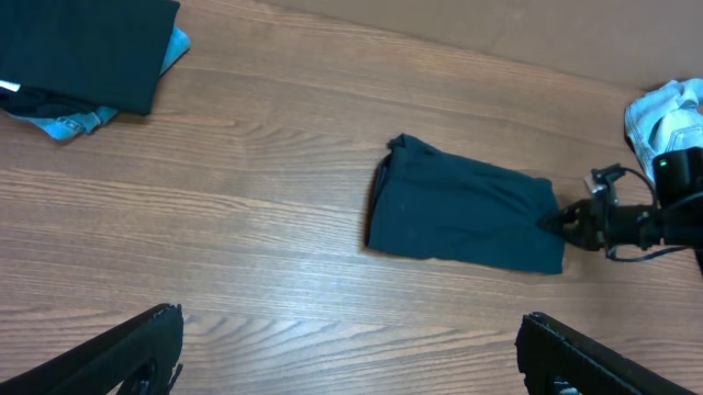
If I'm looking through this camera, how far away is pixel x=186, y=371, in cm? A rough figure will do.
42 cm.
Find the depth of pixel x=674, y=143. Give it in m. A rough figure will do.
0.73 m.
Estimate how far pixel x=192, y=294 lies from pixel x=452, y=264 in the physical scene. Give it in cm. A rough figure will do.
37 cm.
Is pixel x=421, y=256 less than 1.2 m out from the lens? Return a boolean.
True
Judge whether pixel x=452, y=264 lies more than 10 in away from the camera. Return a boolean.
True
